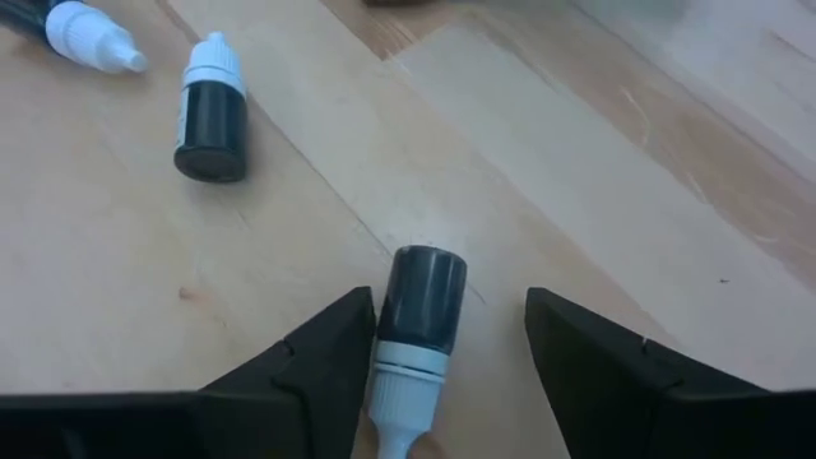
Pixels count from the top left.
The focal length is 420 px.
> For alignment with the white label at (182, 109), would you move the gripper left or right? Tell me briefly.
It's left for the white label at (182, 109).
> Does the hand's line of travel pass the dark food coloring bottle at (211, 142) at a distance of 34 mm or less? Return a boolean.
False
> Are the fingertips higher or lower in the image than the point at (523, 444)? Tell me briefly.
In the image, the fingertips appear higher than the point at (523, 444).
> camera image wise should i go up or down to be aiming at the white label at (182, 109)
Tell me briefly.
Should be up.
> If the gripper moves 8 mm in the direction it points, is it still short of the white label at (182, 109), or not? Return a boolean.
True
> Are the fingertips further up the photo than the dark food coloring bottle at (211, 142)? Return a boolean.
False.
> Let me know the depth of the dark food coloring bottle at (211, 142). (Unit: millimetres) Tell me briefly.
Approximately 105 mm.
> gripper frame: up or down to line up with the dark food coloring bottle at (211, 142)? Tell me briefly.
You'd move up.
